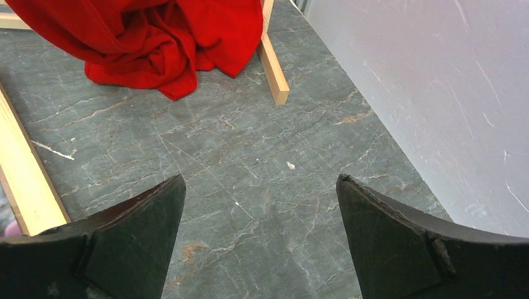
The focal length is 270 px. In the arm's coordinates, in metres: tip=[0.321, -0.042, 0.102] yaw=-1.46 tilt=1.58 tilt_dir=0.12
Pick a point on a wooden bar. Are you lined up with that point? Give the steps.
Wooden bar: pixel (39, 211)
Spot straight below the gripper: (239, 242)
Offset right in the image ~ -0.143 m
Offset up in the image ~ 0.003 m
Image right, in the arm's axes = (cos(yaw), sin(yaw)) = (cos(-1.46), sin(-1.46)) = (0.111, -0.994)
Image up, in the arm's axes = (-sin(yaw), cos(yaw)) = (0.994, 0.111)
Move = offset right * image right + offset up * image up = -0.143 * (0.111, -0.994) + 0.003 * (0.994, 0.111) = (-0.013, 0.142) m
Goal = tip + move = (0.321, -0.042) + (-0.013, 0.142) = (0.308, 0.100) m
Length of the move = sqrt((-0.013)**2 + 0.142**2) = 0.143 m
Lined up (within 0.02 m)? 0.143 >= 0.02, so no
